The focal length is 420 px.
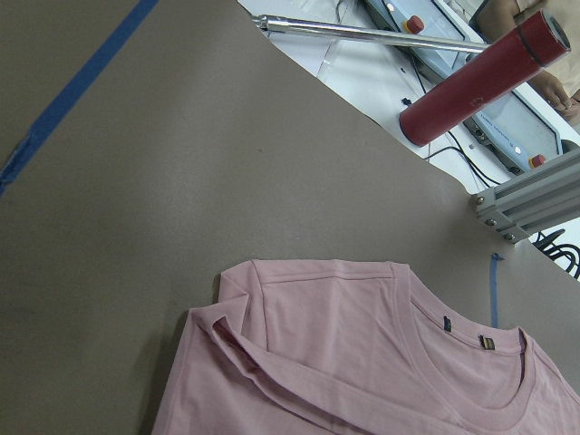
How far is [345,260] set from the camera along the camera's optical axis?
323 millimetres

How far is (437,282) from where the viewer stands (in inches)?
14.82

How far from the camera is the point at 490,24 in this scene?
4.526ft

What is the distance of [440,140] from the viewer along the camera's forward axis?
2.288 ft

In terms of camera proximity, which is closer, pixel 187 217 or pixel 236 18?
pixel 187 217

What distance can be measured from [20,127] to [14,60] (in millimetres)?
44

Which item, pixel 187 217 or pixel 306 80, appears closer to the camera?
pixel 187 217

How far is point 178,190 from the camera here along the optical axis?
0.869 feet

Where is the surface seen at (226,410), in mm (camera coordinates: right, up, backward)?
(-35, -103, -228)

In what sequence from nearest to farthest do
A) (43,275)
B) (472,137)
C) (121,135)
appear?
(43,275) → (121,135) → (472,137)

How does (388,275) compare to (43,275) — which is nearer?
(43,275)

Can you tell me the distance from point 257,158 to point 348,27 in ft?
1.19

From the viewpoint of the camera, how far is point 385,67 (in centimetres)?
68.2

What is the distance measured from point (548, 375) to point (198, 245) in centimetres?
37.8

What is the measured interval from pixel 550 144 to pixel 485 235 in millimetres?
592

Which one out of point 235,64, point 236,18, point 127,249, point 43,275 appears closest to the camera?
point 43,275

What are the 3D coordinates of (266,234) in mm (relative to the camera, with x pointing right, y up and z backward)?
(-16, -10, -291)

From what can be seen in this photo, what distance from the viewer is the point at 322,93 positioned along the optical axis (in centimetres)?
38.9

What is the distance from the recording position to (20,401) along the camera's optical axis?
0.593 feet

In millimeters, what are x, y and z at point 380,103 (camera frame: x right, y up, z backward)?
(134, 174, -632)

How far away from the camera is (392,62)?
703mm

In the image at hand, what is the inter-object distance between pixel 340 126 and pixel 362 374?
0.21 metres

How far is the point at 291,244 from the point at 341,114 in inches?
6.12
